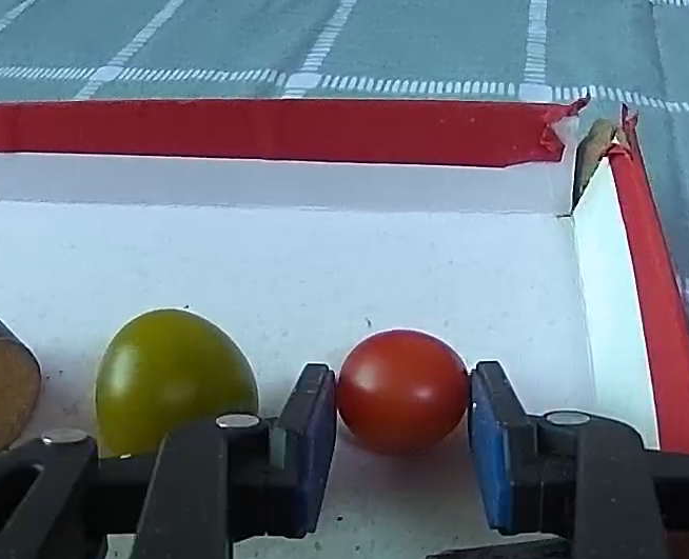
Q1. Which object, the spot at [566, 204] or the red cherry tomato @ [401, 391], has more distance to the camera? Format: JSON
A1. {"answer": "spot at [566, 204]"}

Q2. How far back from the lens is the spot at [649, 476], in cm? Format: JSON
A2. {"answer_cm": 8.1}

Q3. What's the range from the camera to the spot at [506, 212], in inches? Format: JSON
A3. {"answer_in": 9.2}

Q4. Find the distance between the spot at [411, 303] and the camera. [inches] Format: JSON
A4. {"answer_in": 8.3}

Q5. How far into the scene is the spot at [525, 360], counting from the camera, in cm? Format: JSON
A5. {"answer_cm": 19.3}

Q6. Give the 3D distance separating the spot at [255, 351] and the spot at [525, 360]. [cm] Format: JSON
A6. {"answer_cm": 6.8}

